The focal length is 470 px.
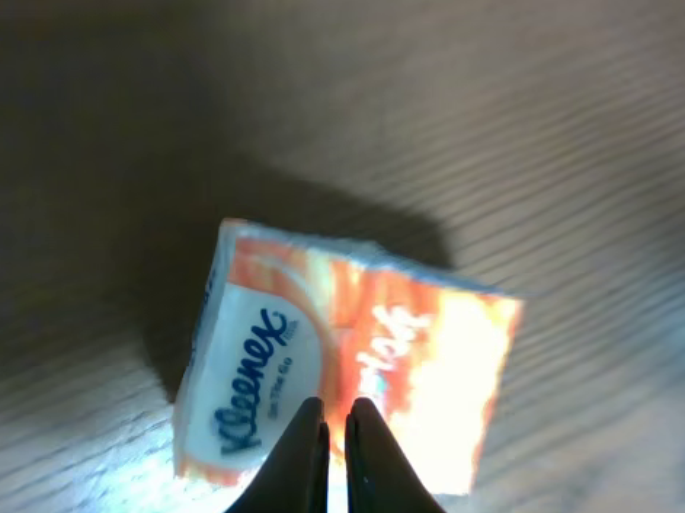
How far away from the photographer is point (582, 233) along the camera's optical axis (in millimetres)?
158

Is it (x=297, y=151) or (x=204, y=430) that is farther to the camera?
(x=297, y=151)

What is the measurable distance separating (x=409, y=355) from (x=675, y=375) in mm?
138

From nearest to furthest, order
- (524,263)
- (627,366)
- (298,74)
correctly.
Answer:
(298,74) < (524,263) < (627,366)

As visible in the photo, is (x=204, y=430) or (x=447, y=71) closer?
(x=204, y=430)

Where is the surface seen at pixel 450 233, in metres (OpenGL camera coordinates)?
(0.032, 0.007, -0.140)

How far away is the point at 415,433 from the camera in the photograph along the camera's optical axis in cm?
11.0

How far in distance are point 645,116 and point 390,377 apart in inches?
5.19

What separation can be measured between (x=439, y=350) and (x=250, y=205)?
0.06 meters

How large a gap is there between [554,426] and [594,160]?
0.09 m

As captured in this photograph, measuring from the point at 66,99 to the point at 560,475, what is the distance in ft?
0.62

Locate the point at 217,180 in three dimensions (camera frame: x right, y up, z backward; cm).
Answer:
(-3.1, 1.9, -11.6)

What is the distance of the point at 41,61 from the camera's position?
0.329ft

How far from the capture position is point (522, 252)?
151mm

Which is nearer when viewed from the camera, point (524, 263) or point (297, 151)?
point (297, 151)

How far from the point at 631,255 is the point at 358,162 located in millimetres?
108

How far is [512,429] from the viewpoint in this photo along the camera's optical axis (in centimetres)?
15.7

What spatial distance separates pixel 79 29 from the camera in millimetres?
102

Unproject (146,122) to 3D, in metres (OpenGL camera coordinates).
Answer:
(-0.046, 0.031, -0.109)

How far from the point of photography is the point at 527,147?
14.7cm

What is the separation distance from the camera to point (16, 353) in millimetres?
105

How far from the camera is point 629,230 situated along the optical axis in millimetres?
165

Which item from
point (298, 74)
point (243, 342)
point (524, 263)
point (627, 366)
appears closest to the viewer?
point (243, 342)
